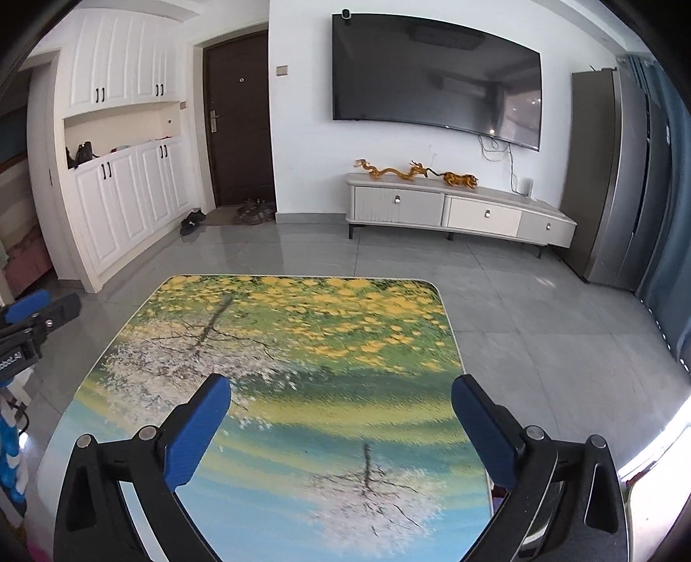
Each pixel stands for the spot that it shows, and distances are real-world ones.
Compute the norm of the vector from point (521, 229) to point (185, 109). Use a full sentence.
Measured point to point, point (521, 229) and point (185, 109) are 317.1 centimetres apart.
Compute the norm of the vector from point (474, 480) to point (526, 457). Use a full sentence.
Measured point to point, point (474, 480) and point (526, 457) are 21.5 centimetres apart.
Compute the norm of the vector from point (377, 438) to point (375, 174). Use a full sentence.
Measured point to point, point (377, 438) and point (375, 174) are 169.9 centimetres apart.
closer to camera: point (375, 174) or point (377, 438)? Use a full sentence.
Of point (375, 174) and point (377, 438), the one in front from the camera's view is point (377, 438).
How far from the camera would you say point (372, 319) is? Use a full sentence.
The distance between the camera and point (372, 319) comes out to 41.3 centimetres.
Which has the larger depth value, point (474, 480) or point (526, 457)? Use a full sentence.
Between point (474, 480) and point (526, 457), the more distant from the lens is point (474, 480).
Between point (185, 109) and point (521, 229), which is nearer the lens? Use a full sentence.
Between point (185, 109) and point (521, 229), the nearer to the camera turns out to be point (521, 229).
